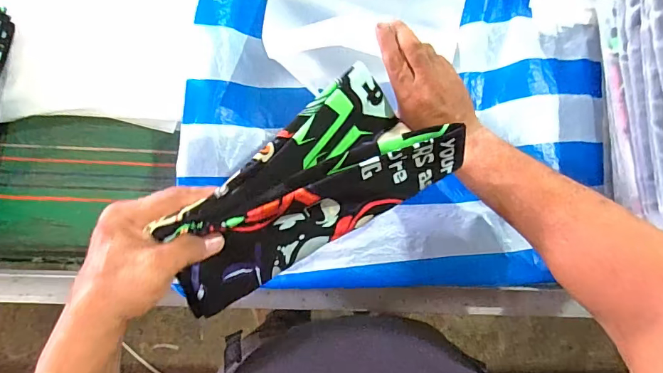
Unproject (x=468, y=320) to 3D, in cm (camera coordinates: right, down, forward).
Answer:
(17.0, 16.6, 51.6)

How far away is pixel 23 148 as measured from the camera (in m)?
0.499

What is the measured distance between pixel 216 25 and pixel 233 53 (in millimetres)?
36

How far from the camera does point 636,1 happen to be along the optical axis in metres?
0.489

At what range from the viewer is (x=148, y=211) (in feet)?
1.082

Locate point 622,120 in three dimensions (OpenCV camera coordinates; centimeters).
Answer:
(35.0, -7.9, 50.0)

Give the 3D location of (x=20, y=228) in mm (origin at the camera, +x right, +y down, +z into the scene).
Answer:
(-380, 52, 509)

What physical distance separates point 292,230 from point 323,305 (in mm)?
180

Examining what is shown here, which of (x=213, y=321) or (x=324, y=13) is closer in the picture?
(x=324, y=13)

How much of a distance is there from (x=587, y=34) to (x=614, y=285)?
39.0 cm

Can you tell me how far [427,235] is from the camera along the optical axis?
47.2 centimetres

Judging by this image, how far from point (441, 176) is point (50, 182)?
17.90 inches

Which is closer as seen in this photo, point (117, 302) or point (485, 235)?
point (117, 302)

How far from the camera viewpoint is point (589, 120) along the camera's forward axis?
0.539m

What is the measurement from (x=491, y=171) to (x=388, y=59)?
153mm

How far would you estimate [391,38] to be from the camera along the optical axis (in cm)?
43.0

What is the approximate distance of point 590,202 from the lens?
1.162 feet

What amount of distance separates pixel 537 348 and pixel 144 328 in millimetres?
1140

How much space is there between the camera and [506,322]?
50.6 centimetres

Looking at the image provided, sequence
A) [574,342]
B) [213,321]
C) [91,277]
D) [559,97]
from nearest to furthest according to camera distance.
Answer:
[91,277]
[574,342]
[559,97]
[213,321]

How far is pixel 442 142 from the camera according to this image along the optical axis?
35.6 centimetres

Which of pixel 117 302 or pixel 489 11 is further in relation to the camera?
pixel 489 11

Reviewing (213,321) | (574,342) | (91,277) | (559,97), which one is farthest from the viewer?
(213,321)
